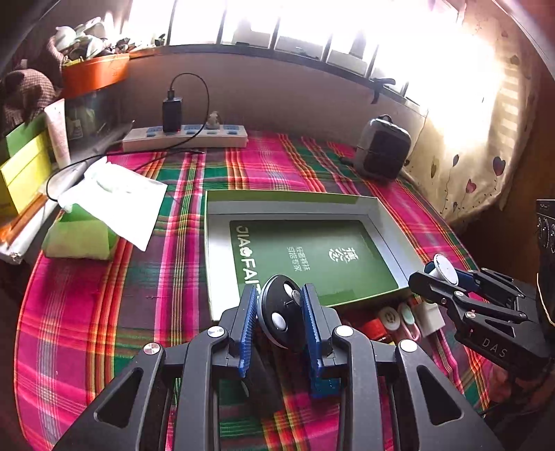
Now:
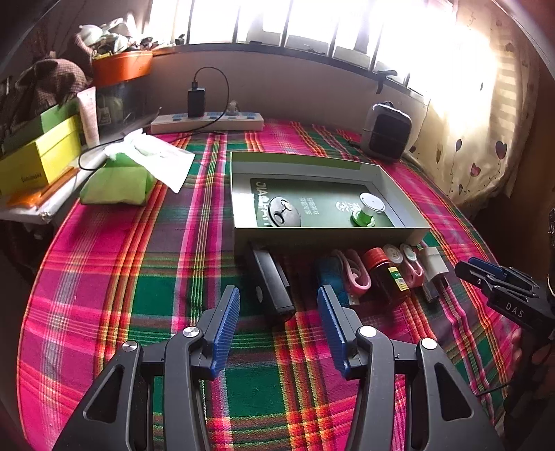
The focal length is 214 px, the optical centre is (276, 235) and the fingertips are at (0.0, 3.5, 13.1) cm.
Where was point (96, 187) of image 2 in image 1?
[57, 240]
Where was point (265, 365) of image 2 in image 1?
[255, 448]
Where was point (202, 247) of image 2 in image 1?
[177, 323]
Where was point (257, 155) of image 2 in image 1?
[237, 192]
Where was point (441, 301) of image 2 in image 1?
[434, 355]
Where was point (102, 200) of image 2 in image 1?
[64, 254]
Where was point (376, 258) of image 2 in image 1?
[373, 334]
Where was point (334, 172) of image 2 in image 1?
[326, 208]
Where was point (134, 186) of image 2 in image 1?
[96, 240]
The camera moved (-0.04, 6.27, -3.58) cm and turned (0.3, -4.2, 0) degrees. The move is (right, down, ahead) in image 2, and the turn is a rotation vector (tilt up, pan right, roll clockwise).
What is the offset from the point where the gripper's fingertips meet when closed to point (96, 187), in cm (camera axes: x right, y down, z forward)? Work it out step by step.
Same point in image 1: (57, 240)
Lens distortion: too large to triangulate
Estimated depth ≈ 17.7 cm
Right of the camera ≈ -20.8 cm
Down from the camera ≈ -5.6 cm
From the fingertips = (right, down, depth) - fingertips = (-20.8, -5.6, 17.7) - (0.0, 3.5, 13.1) = (-20.8, -9.1, 4.6) cm
Between the fingers? no
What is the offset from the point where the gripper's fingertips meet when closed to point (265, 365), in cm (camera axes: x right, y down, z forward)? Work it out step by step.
Same point in image 1: (255, 448)
Lens distortion: too large to triangulate
Estimated depth ≈ 13.0 cm
Right of the camera ≈ -0.8 cm
Down from the camera ≈ 9.1 cm
From the fingertips = (right, down, depth) - fingertips = (-0.8, 9.1, 13.0) - (0.0, 3.5, 13.1) = (-0.8, 5.6, -0.1) cm
Between the fingers? no
